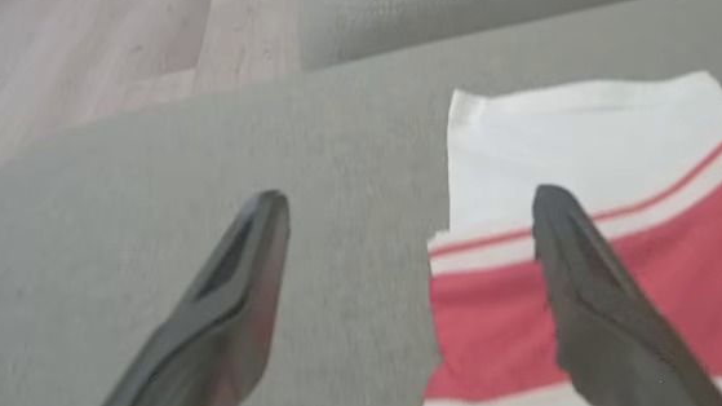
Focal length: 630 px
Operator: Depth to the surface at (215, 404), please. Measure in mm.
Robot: 77
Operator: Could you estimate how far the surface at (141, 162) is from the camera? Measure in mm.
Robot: 377
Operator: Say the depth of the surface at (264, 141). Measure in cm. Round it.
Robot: 36
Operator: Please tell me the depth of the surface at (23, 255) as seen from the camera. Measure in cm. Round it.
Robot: 34
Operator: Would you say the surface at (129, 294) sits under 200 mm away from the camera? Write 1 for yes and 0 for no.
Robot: 0
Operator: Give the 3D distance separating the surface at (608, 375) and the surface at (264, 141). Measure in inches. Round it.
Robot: 12
